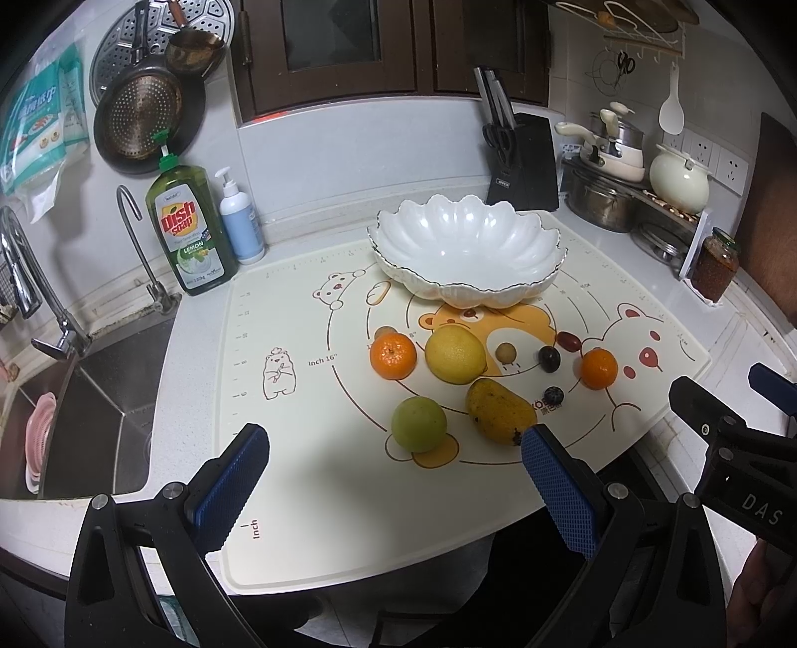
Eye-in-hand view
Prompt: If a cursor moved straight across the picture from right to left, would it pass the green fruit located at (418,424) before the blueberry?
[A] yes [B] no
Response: [B] no

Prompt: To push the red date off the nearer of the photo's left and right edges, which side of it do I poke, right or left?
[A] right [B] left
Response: [B] left

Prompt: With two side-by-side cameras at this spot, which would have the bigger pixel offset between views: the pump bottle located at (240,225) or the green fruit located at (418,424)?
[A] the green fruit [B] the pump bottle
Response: [A] the green fruit

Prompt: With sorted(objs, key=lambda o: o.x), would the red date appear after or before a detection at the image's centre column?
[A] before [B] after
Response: [B] after

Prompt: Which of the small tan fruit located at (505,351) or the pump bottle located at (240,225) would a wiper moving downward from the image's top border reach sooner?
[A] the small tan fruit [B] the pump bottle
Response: [B] the pump bottle

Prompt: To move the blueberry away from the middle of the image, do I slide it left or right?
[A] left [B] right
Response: [B] right

